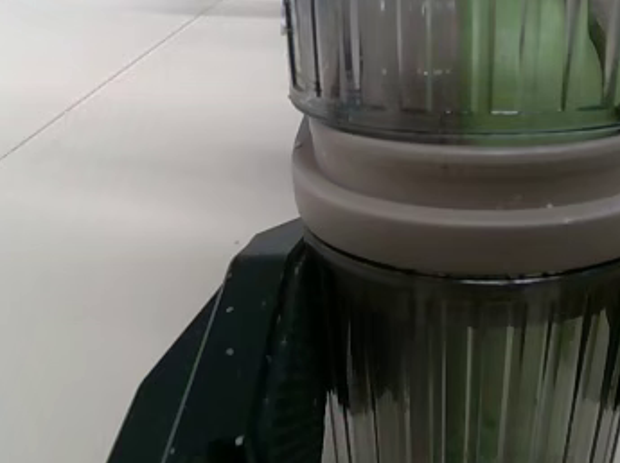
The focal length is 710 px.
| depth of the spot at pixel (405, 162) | 0.064 meters. |
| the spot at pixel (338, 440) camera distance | 0.093 meters. |
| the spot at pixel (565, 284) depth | 0.065 meters. |
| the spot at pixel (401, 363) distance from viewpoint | 0.074 meters. |
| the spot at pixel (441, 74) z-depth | 0.061 meters. |
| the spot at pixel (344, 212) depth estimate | 0.068 meters. |
